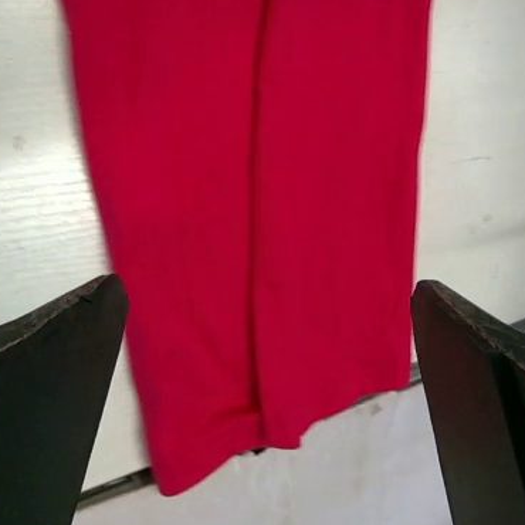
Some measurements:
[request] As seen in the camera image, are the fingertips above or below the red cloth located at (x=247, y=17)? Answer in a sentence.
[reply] In the camera image, the fingertips are below the red cloth located at (x=247, y=17).
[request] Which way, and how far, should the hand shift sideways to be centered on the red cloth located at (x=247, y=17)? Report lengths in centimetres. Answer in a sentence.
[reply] My estimate is 1.5 cm to the left.
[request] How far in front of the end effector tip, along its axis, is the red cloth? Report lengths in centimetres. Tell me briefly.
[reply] 18.0 cm.
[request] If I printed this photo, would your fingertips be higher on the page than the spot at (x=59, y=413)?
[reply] Yes.
